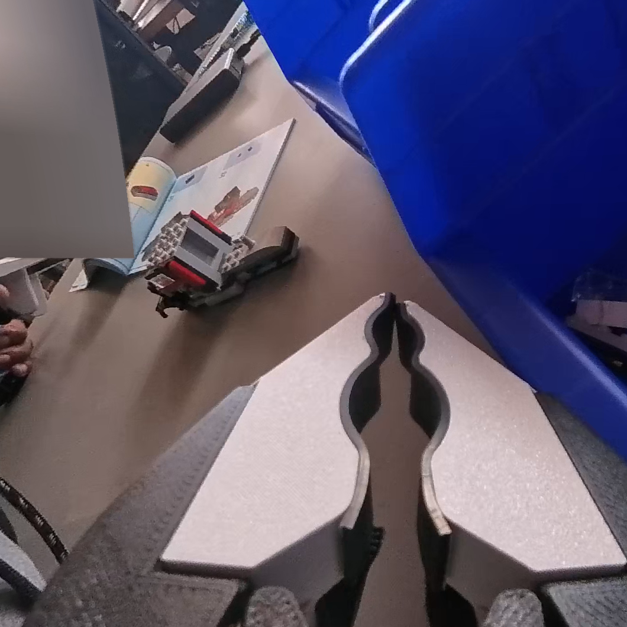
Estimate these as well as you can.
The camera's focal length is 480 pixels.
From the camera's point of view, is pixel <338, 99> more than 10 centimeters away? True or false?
true

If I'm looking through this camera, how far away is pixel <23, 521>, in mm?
396 millimeters or so.

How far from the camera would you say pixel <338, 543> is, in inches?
Estimated at 3 inches.

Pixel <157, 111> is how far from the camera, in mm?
Around 1224 millimeters.

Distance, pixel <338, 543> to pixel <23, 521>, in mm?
Just about 412 millimeters.

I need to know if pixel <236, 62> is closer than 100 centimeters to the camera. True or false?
true

